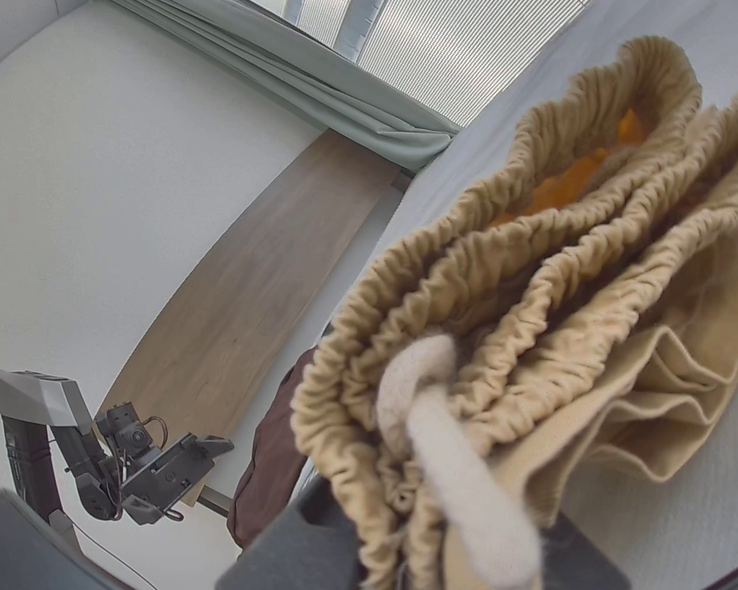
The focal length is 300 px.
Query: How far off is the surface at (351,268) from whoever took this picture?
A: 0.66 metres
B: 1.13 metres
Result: B
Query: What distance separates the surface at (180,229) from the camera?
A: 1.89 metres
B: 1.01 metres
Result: B
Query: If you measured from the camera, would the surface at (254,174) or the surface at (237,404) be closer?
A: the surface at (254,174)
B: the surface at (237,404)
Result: B
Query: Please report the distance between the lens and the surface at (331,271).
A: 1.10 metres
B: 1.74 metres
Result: A
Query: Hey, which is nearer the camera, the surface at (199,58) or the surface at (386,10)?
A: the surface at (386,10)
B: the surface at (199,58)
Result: A
